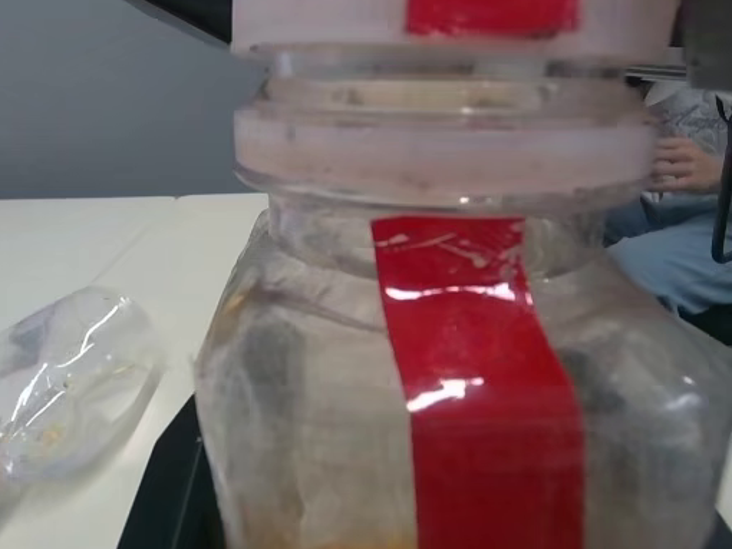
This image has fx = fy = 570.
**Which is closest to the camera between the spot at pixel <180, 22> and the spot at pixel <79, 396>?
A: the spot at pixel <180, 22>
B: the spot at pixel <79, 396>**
A

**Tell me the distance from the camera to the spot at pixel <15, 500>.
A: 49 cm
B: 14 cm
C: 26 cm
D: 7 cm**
C

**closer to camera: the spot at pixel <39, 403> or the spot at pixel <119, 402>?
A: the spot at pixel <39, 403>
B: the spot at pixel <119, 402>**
A

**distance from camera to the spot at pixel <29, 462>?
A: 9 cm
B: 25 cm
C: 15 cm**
B

